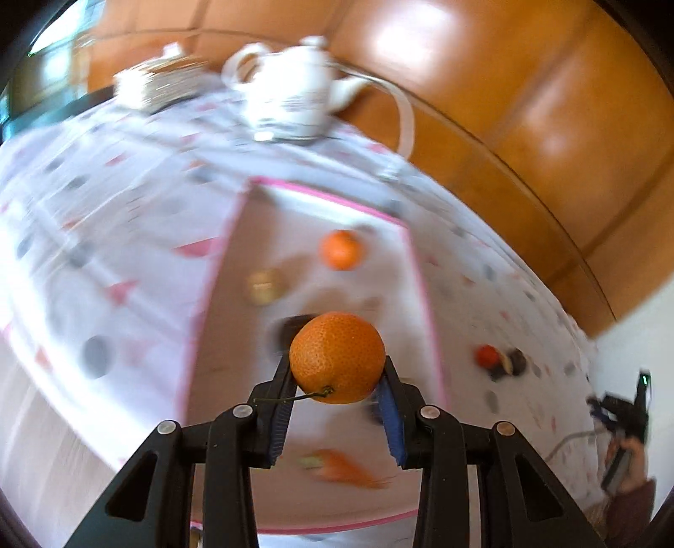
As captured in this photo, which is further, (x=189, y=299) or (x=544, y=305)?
(x=544, y=305)

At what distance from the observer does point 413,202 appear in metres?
0.371

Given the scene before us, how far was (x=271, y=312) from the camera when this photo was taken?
8.02 inches

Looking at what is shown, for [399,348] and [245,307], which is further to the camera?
[399,348]

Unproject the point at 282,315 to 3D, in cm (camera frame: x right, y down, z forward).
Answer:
(-4.3, 1.8, 20.7)

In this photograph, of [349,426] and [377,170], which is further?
[377,170]

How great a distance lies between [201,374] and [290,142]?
1.248ft

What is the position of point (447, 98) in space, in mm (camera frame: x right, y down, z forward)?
(215, -371, 356)

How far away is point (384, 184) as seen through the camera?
1.181 ft

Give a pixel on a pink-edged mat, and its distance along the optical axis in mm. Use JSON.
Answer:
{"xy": [415, 270], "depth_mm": 268}

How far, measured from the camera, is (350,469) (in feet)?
0.465

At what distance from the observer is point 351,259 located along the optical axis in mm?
240

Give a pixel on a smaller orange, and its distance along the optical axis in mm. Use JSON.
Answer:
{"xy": [341, 250], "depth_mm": 235}

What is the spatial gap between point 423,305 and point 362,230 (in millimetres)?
123

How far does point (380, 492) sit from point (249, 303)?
7.21 inches

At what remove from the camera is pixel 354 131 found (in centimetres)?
45.3

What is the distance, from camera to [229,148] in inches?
12.09

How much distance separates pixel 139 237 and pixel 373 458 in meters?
0.279

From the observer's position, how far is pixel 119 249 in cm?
17.2
